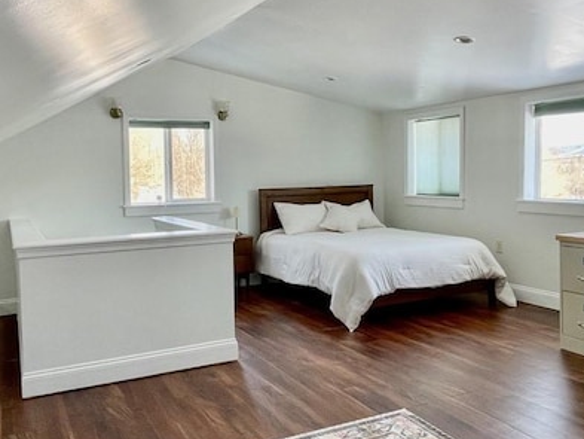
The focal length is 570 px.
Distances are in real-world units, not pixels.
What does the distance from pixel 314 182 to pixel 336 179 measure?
12.0 inches

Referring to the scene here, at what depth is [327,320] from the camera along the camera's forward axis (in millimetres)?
4803

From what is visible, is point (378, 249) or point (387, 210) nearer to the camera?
point (378, 249)

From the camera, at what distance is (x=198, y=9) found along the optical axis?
221cm

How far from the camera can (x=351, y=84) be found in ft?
18.6

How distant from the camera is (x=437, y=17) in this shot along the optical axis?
3.51 m

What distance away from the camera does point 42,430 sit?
2.81 m

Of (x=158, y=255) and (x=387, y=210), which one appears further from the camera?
(x=387, y=210)

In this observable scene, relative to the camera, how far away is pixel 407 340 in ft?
13.8

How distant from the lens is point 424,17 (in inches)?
139

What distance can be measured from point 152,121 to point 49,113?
5.37 ft

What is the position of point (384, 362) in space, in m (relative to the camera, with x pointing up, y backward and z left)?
(-0.92, -3.69, -0.60)

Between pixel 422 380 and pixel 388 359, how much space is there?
416mm

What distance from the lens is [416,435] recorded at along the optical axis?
104 inches

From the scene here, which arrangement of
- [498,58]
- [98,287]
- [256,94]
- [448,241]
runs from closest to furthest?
[98,287], [498,58], [448,241], [256,94]

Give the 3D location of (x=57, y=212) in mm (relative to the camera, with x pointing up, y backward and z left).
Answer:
(75, -5357, 2184)

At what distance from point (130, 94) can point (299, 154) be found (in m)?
1.97

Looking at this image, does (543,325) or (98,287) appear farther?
(543,325)

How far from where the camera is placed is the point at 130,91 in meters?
5.58

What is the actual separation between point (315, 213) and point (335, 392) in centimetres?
312

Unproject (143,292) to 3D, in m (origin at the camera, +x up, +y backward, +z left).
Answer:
(-0.44, -3.48, 0.90)

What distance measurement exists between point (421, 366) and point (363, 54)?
2492 mm

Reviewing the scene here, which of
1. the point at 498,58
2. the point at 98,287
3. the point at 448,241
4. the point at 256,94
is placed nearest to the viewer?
the point at 98,287
